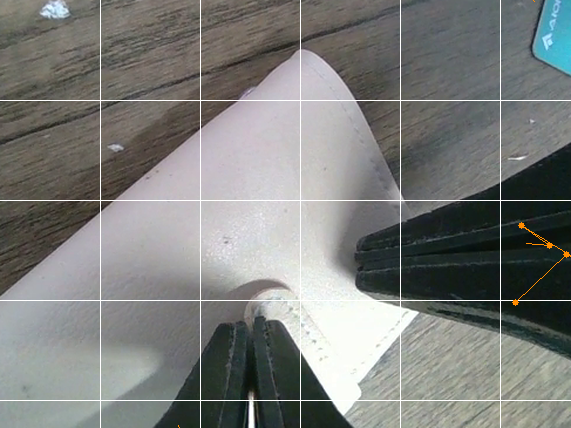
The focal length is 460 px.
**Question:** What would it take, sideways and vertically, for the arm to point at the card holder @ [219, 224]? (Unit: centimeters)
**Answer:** 0.6 cm to the left / 2.5 cm up.

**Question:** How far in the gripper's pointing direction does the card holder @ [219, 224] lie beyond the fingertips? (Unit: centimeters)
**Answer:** About 0.8 cm.

